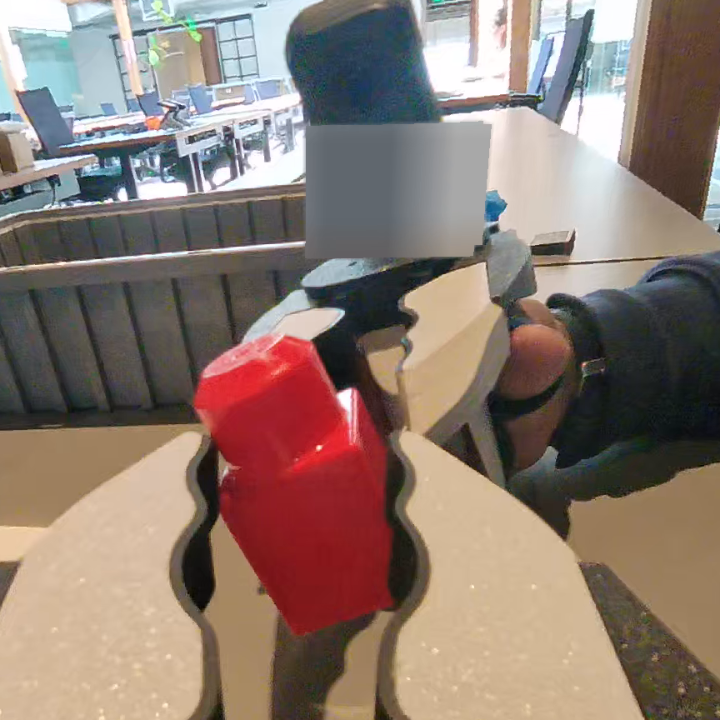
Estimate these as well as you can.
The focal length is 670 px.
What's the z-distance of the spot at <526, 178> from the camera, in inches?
48.8
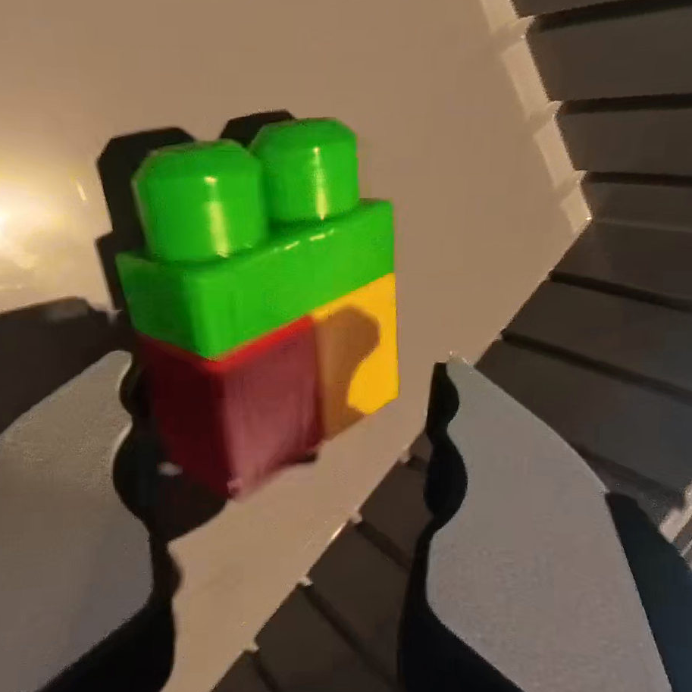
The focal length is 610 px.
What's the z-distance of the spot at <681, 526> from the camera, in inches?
7.3
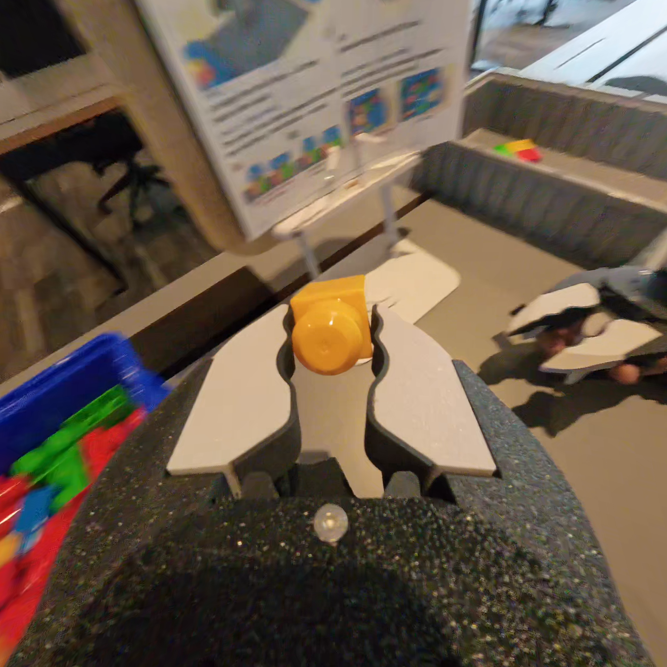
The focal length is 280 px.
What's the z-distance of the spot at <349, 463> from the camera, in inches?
12.5
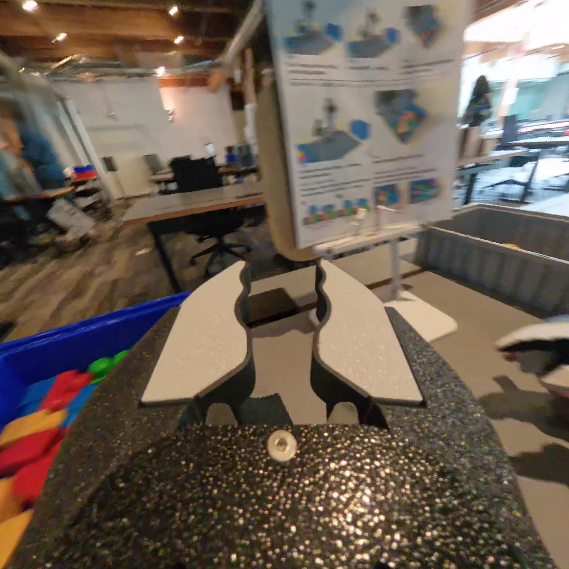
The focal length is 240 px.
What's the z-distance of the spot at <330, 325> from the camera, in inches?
3.3
